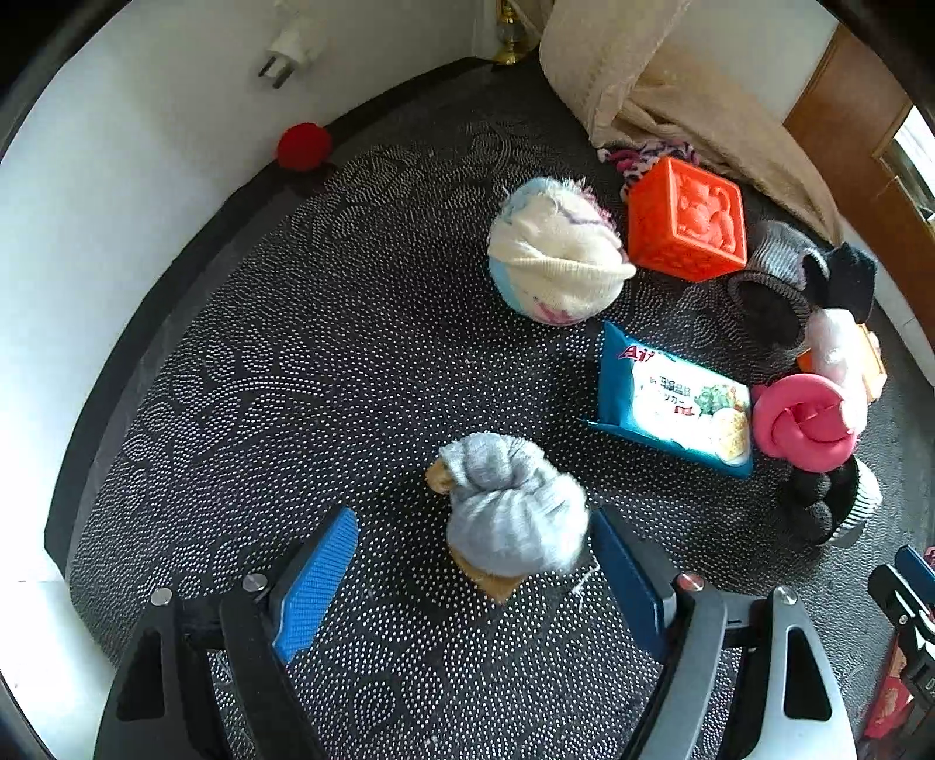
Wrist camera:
If the orange-red cube at (x=687, y=220) must leave the photo by the nearest side, which way does it travel, left or right?
=> right
If the photo were cut vertically halfway between the orange-red cube at (x=687, y=220) and the small grey rolled sock at (x=512, y=515), would the small grey rolled sock at (x=512, y=515) be on the left or right piece?
=> left
If this photo were cut into a left photo and a right photo, which one, left or right, would the red ball at (x=302, y=146) mostly be missing from?
=> right
If the cream sock ball at (x=555, y=250) is dragged toward the red ball at (x=302, y=146), which side of the cream sock ball at (x=555, y=250) leads, left or right?
=> left
Between the blue snack packet at (x=672, y=404) and the image centre, which has the smaller pixel x-coordinate, the centre or the object?
=> the centre
A pointer held at the blue snack packet at (x=672, y=404) should indicate the small grey rolled sock at (x=512, y=515). Which way in the image does it aim horizontally, left or right?
=> left
